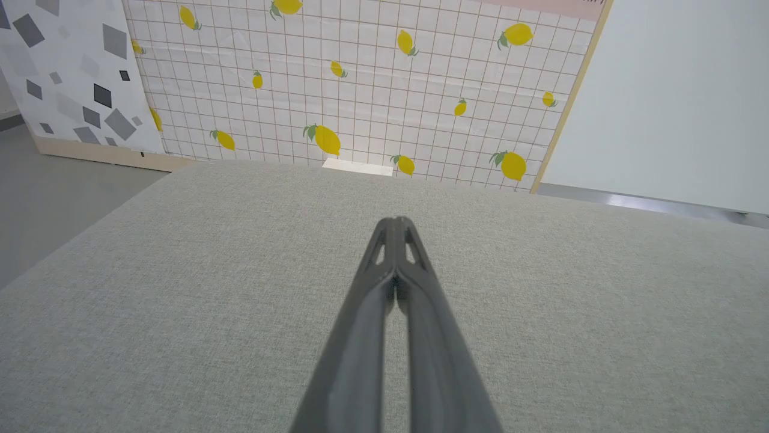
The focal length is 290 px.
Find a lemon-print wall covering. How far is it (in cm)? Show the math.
Position in the image: (415, 85)
Edges: (147, 95), (569, 95)
Apparent size = 569 - 147 = 422 px
Physical size ≈ 127.2 cm
Depth = focal length × physical size / apparent size = 290 × 127.2 / 422 = 87.4 cm
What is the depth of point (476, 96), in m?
0.830
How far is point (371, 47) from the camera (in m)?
0.786
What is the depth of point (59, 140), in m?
1.041
